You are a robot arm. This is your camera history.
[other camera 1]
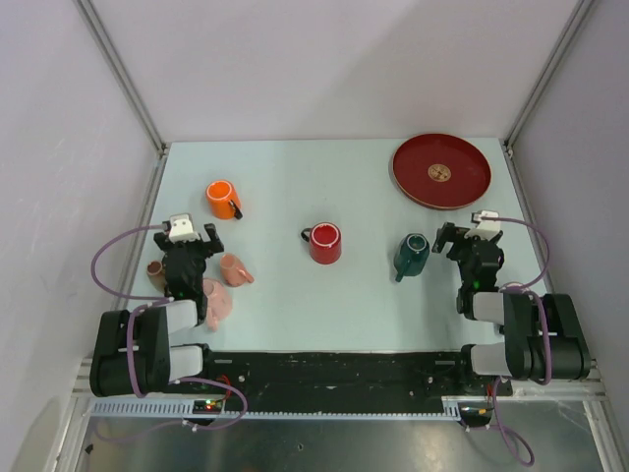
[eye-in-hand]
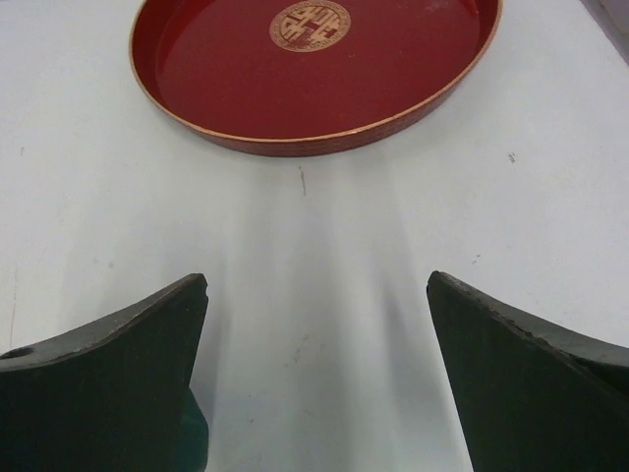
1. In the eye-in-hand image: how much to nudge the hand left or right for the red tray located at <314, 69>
left by 0.002 m
